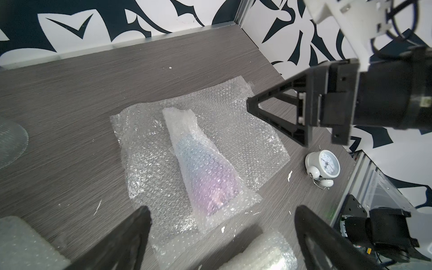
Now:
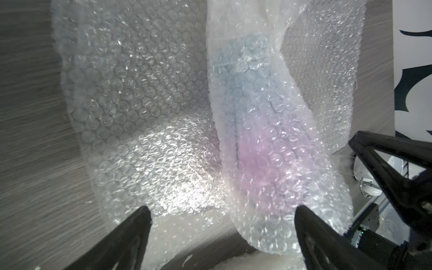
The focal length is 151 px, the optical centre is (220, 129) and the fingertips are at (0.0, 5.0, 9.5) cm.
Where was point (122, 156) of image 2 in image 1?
[150, 205]
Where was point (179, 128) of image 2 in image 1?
[174, 184]
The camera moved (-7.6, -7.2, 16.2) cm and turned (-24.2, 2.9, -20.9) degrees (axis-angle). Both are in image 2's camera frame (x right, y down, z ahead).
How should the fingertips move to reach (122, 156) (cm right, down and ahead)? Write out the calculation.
In image 1: (150, 205)
Lens distortion: small, but non-square pixels can throw off triangulation
Depth by eye ≈ 14.4 cm
Right of the camera ≈ -9.4 cm
Down from the camera ≈ 2.4 cm
From the fingertips = (right, down, depth) − fingertips = (-9.4, 2.4, 14.4) − (0.0, 5.0, 9.5) = (-9.4, -2.6, 4.9) cm
Would the fingertips close on that exact spot? no
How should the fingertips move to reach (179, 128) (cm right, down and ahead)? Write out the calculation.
In image 1: (174, 184)
Lens distortion: small, but non-square pixels can throw off triangulation
Depth by eye ≈ 16.4 cm
Right of the camera = (x − centre x) × depth ÷ focal length = (179 − 220) × 16.4 ÷ 151 = -4.5 cm
Down from the camera = (y − centre y) × depth ÷ focal length = (128 − 129) × 16.4 ÷ 151 = -0.1 cm
From the fingertips = (right, down, depth) − fingertips = (-4.5, -0.1, 16.4) − (0.0, 5.0, 9.5) = (-4.5, -5.1, 6.9) cm
Would the fingertips close on that exact spot? no
